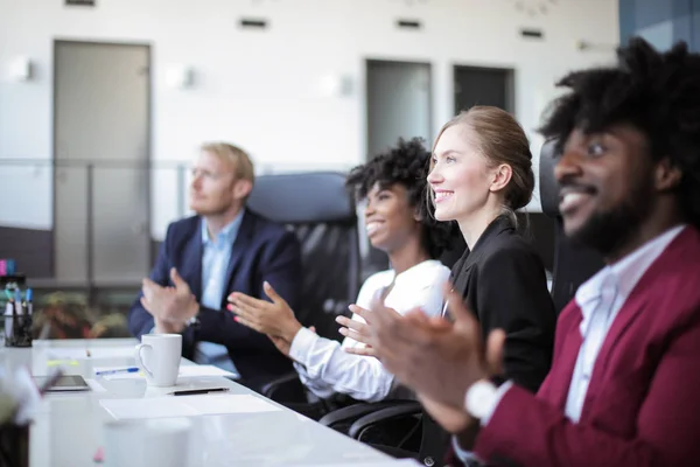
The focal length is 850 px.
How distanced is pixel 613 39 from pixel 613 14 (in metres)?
0.25

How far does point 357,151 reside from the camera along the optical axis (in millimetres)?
7746

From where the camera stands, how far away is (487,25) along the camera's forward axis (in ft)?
26.9

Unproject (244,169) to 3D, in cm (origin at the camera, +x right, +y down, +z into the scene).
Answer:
(-39, -24, 315)

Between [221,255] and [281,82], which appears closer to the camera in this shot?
[221,255]

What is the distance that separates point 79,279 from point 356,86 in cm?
312

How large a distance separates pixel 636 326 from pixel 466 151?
0.90m

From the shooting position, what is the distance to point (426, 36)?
26.3 ft

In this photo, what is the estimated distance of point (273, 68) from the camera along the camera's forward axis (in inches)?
299

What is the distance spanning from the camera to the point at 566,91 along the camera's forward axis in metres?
1.21

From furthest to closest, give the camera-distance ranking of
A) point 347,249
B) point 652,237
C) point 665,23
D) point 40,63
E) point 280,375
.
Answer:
point 40,63 → point 665,23 → point 347,249 → point 280,375 → point 652,237

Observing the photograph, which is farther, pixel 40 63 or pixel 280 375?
pixel 40 63

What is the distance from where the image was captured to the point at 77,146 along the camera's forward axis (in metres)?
6.98

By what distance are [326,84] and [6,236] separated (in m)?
3.14

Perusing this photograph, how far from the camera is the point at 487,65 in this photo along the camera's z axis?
27.0 ft

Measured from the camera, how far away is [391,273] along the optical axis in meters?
2.46

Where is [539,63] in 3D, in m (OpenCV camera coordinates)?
(1.87, -1.68, 8.40)

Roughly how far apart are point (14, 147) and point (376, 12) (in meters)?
3.40

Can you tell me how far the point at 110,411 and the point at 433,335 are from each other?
65cm

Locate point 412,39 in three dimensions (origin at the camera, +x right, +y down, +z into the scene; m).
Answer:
(0.59, -1.82, 7.97)

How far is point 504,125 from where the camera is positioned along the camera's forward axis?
1852 millimetres

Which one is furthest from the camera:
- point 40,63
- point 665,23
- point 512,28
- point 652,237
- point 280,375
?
point 512,28
